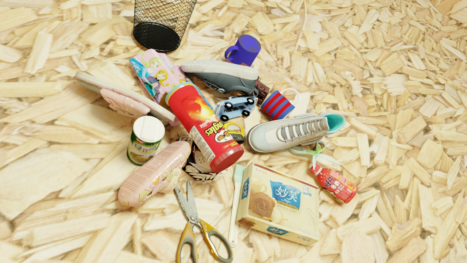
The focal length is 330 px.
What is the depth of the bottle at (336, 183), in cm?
96.1
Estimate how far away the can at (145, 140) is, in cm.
76.2
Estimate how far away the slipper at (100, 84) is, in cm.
79.6
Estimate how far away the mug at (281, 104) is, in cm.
102.2
